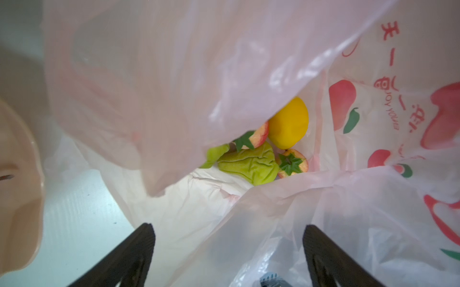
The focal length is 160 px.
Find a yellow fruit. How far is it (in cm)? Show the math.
Position in the image: (288, 124)
Opposite edges: (271, 141), (307, 110)
Span in the image = sqrt((307 - 271)^2 + (141 - 110)^2) = 48 px
Real span: about 7.0 cm
Distance from the camera = focal length * real span / span in the image = 160 * 7.0 / 48 = 23.3 cm
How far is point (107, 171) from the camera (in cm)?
20.0
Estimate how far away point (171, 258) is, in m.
0.259
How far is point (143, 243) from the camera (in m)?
0.084
